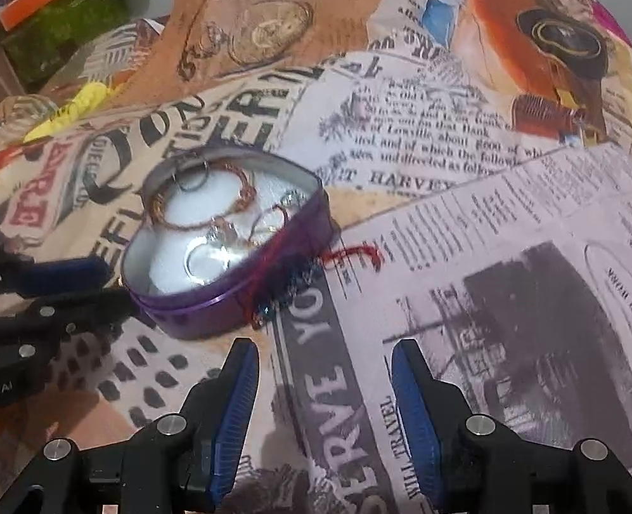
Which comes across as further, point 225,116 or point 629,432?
point 225,116

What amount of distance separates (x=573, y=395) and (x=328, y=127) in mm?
208

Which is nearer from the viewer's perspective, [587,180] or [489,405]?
[489,405]

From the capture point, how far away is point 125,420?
140 mm

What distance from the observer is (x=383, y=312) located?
0.162 meters

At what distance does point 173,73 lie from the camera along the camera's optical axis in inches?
20.26

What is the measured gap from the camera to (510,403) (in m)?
0.130

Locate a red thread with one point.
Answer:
(355, 256)

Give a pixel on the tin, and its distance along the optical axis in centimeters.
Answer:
[232, 302], 16.2 centimeters

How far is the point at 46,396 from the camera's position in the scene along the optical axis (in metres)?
0.149

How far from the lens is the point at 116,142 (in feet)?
0.985

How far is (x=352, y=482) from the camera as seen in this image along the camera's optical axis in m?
0.120

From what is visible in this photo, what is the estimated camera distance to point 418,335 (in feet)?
0.503

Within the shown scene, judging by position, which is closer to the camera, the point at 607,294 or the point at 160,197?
the point at 607,294

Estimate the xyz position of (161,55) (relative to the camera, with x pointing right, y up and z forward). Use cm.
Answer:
(-25.5, 33.0, 54.8)

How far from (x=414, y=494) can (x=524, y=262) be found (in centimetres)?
11.3

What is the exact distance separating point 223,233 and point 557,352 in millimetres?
156

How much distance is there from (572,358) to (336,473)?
0.104 m

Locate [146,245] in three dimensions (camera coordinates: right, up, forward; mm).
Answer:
(-82, 5, 177)
